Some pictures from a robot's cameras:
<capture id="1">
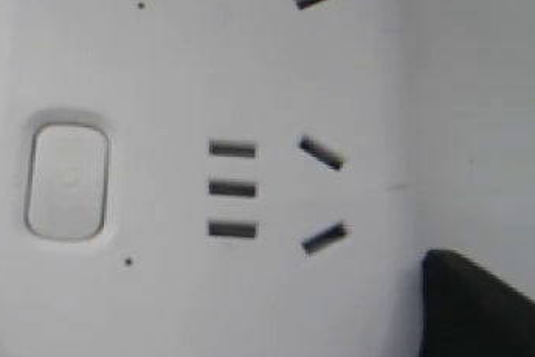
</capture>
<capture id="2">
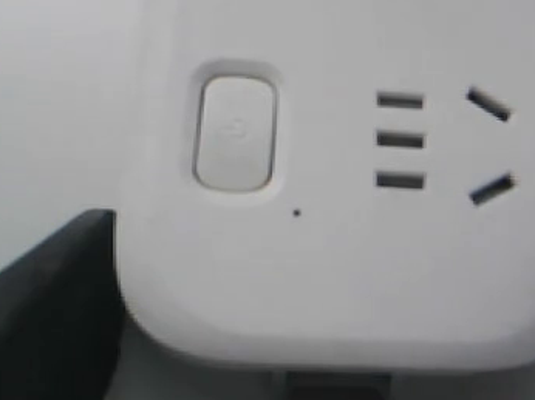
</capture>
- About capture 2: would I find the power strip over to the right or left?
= right
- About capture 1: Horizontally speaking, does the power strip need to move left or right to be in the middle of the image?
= right
